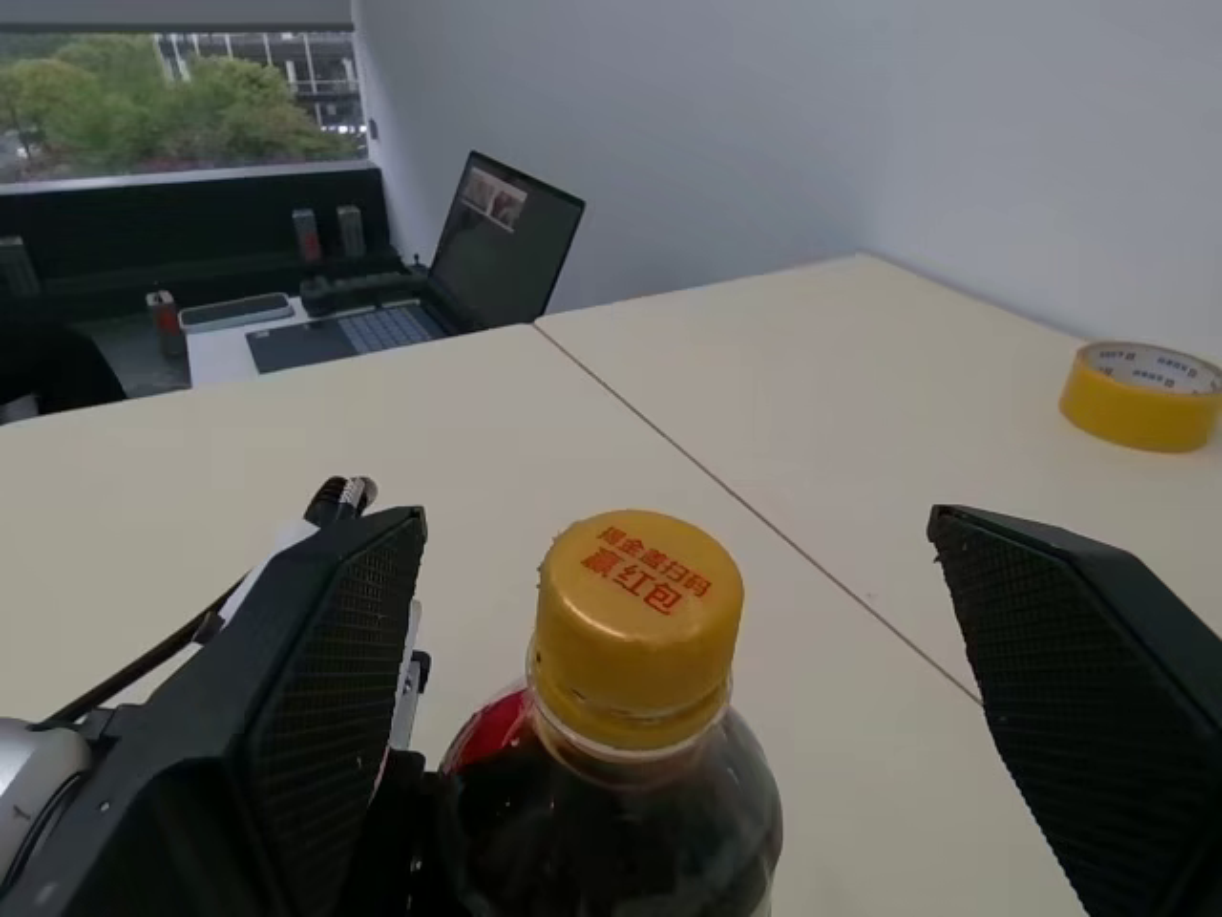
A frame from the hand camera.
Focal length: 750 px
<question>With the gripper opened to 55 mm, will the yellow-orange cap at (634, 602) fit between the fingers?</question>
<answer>Yes.</answer>
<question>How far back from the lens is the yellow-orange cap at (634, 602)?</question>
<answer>Approx. 9.1 cm.</answer>
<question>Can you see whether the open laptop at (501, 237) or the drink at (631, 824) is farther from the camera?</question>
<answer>The open laptop.</answer>
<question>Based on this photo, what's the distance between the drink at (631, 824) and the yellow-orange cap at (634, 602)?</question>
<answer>Approx. 3.4 cm.</answer>
